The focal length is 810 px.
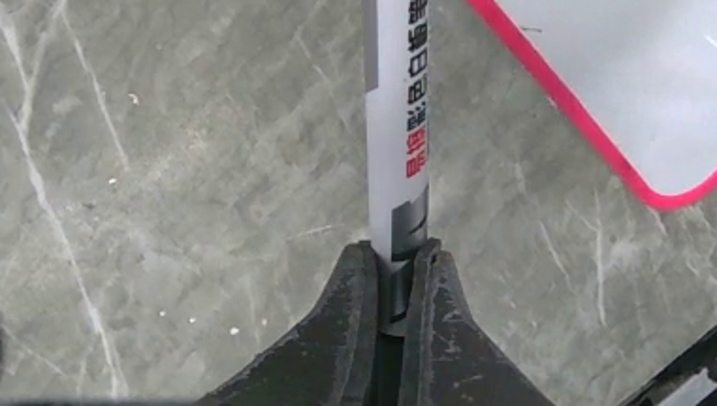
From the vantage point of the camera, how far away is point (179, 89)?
0.959 ft

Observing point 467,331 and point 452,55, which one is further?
point 452,55

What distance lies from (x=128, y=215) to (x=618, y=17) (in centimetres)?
18.0

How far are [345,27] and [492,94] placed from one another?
0.059m

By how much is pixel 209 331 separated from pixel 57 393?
57 mm

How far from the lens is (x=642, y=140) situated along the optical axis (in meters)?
0.268

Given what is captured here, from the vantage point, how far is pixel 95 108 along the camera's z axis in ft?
0.956

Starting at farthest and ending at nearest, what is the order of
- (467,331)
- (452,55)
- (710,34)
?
(452,55) → (710,34) → (467,331)

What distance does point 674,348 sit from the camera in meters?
0.313

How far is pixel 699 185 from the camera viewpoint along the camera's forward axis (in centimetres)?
29.2

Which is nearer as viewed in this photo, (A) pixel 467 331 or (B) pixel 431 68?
(A) pixel 467 331

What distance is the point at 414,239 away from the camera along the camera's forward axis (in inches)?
5.39

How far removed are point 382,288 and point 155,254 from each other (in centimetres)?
18.8

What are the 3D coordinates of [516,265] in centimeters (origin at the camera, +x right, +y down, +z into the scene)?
(6.1, 2.4, 30.6)

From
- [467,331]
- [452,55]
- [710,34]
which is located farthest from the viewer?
[452,55]

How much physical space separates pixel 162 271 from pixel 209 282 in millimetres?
17

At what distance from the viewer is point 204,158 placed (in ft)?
0.969

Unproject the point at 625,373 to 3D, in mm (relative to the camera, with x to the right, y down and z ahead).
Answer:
(106, 67, 313)

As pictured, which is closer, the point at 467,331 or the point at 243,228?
the point at 467,331

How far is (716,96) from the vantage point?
27.1cm

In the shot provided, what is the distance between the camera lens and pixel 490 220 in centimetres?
30.3

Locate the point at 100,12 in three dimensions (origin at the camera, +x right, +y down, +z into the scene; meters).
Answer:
(-0.088, -0.066, 0.288)
